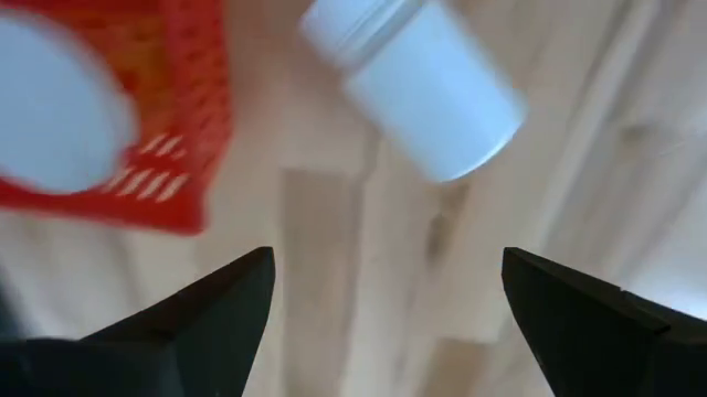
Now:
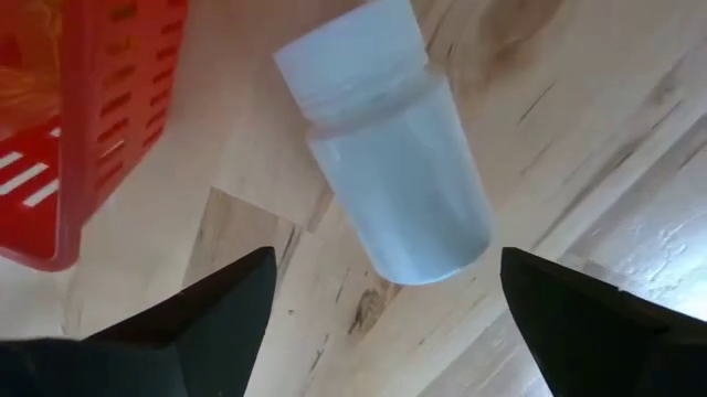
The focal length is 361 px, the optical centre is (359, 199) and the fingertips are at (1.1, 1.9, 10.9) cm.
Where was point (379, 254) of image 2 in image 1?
[425, 159]
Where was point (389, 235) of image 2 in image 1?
[427, 137]
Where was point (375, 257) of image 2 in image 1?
[423, 164]
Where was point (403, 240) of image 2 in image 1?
[440, 137]
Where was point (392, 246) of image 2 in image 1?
[433, 147]
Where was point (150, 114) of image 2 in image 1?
[222, 114]
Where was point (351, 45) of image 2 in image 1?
out of view
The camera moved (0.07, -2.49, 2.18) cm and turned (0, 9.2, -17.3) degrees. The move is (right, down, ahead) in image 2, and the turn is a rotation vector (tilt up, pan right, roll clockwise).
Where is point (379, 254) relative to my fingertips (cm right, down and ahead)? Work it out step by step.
Same point in image 1: (425, 159)
Lens distortion: small
Without the rotation = (425, 159) rotated by (0, -9.2, 17.3) degrees = (376, 172)
Disparity in y = 172 - 254 = -82 px
Pixels from centre = 172 - 199 = -27 px
Depth = (focal length * move down - pixels from centre * move ahead) / disparity = (361 * (-2.49) - (-27) * 2.18) / (-82) = (-898.89 - (-58.86)) / (-82) = -840.03 / (-82) = 10.2 cm
Right of the camera = (x - centre x) * depth / focal length = (379 - 359) * 10.2 / 361 = 0.6 cm
Down from the camera = (y - centre y) * depth / focal length = (254 - 199) * 10.2 / 361 = 1.6 cm
From the fingertips = (right, down, depth) - fingertips = (0.6, 1.6, 10.2) - (1.1, 1.9, 10.9) = (-0.5, -0.3, -0.7) cm
If I closed now, would that point be between the fingertips? yes
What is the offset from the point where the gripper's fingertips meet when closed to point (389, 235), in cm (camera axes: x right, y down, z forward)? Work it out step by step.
Same point in image 1: (427, 137)
Lens distortion: small
Without the rotation = (427, 137) rotated by (0, -9.2, 17.3) degrees = (384, 152)
Disparity in y = 152 - 235 = -83 px
Pixels from centre = 152 - 199 = -47 px
Depth = (focal length * move down - pixels from centre * move ahead) / disparity = (361 * (-2.49) - (-47) * 2.18) / (-83) = (-898.89 - (-102.46)) / (-83) = -796.43 / (-83) = 9.6 cm
Right of the camera = (x - centre x) * depth / focal length = (389 - 359) * 9.6 / 361 = 0.8 cm
Down from the camera = (y - centre y) * depth / focal length = (235 - 199) * 9.6 / 361 = 1.0 cm
From the fingertips = (right, down, depth) - fingertips = (0.8, 1.0, 9.6) - (1.1, 1.9, 10.9) = (-0.3, -0.9, -1.3) cm
If I closed now, would that point be between the fingertips? maybe
